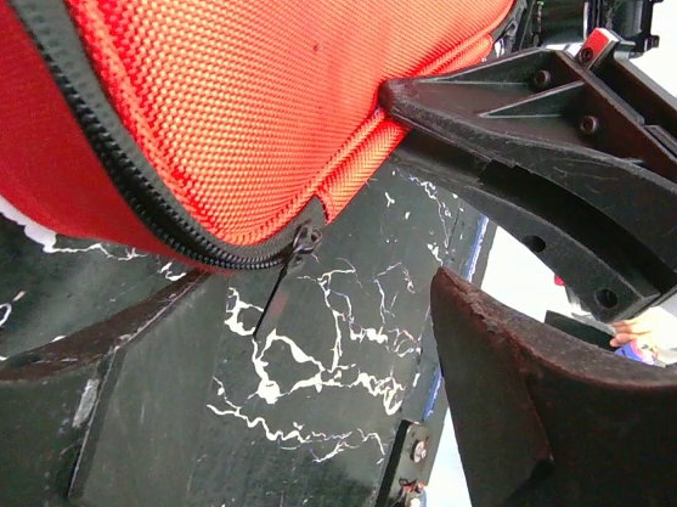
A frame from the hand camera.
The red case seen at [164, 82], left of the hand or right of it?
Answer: Left.
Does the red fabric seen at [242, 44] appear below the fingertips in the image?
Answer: No.
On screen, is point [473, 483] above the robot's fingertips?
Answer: No.
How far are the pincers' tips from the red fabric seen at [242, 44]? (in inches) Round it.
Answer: Approx. 3 inches.
